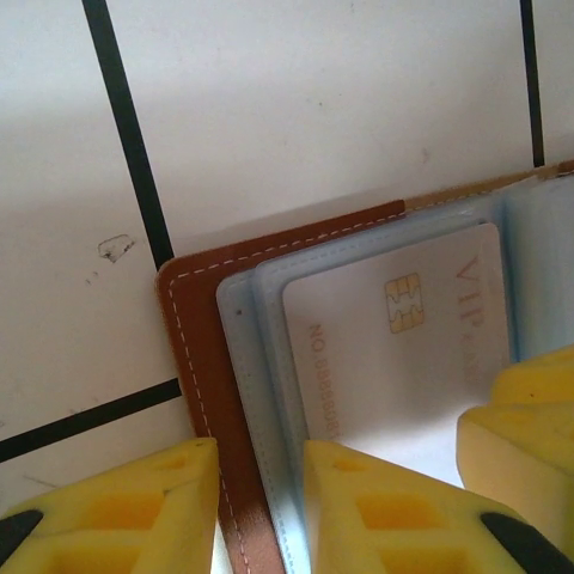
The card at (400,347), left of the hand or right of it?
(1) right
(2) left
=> 1
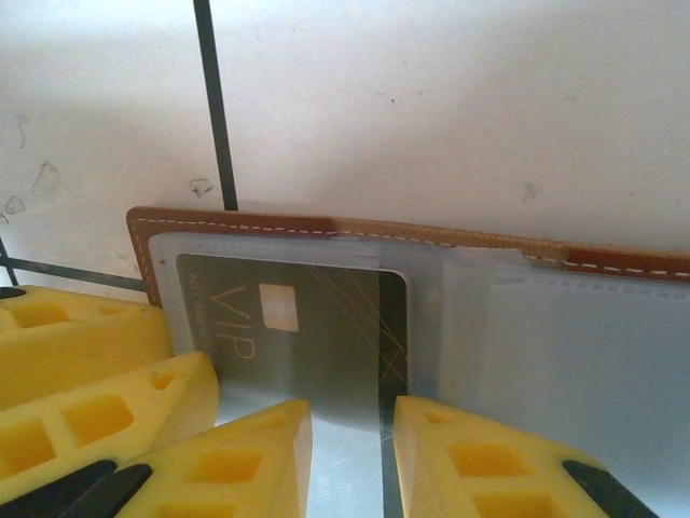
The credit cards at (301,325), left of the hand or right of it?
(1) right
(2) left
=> 2
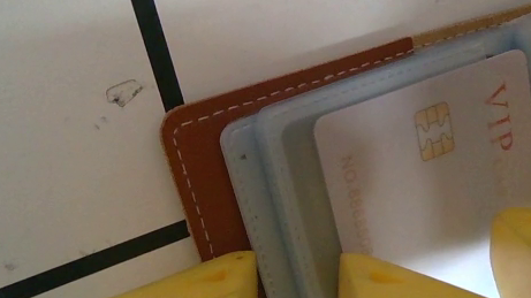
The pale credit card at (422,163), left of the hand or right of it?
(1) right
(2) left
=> 1
